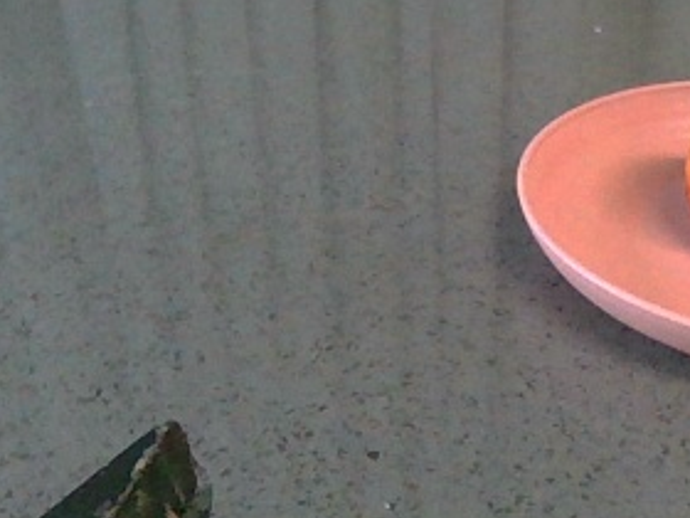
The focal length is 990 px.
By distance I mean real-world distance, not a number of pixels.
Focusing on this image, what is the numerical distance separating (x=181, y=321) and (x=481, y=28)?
32.2 cm

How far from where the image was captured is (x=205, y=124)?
47.8cm

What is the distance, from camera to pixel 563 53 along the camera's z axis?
53.8 centimetres

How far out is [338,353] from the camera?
311 millimetres

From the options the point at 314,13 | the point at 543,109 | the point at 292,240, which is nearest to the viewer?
the point at 292,240

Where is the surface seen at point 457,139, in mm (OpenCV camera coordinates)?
(51, -54, 444)

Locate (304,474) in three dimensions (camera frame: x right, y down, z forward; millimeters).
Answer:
(-10, 57, 266)

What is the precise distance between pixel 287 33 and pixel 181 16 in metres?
0.083

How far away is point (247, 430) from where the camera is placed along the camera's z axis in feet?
0.932

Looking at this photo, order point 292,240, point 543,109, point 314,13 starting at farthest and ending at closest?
point 314,13
point 543,109
point 292,240

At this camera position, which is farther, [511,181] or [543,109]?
[543,109]

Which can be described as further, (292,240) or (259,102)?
(259,102)

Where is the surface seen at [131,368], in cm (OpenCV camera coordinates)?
(-6.3, 3.3, 31.4)

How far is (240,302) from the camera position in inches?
13.46

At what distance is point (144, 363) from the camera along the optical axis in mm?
316

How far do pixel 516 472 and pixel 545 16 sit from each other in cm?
40.3

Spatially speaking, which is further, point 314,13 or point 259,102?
point 314,13

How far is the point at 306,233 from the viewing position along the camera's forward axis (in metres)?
0.379

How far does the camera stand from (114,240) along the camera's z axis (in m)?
0.387

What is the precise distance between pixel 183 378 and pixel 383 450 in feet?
0.232

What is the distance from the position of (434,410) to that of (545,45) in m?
0.328

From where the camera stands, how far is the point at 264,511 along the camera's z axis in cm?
25.6

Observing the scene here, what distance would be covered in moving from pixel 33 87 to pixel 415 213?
25.2cm
